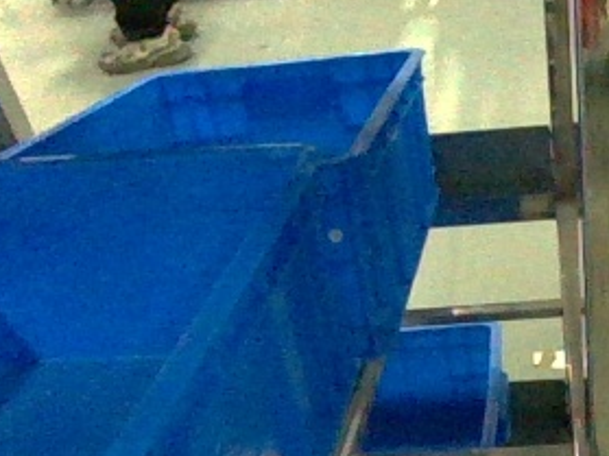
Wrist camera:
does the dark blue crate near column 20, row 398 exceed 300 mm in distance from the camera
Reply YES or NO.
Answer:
YES
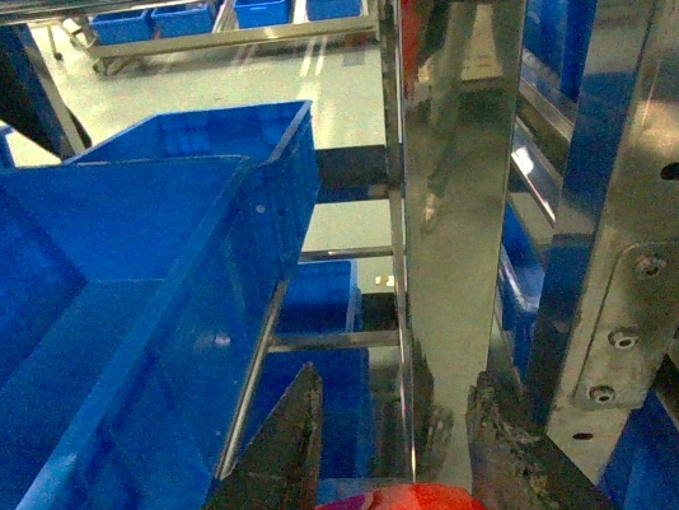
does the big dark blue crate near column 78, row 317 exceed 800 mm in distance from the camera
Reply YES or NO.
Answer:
NO
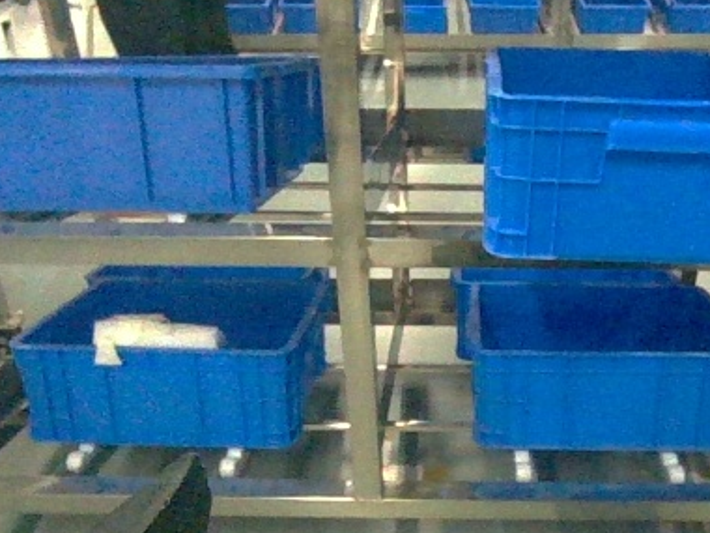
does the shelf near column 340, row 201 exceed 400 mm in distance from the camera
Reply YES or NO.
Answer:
YES
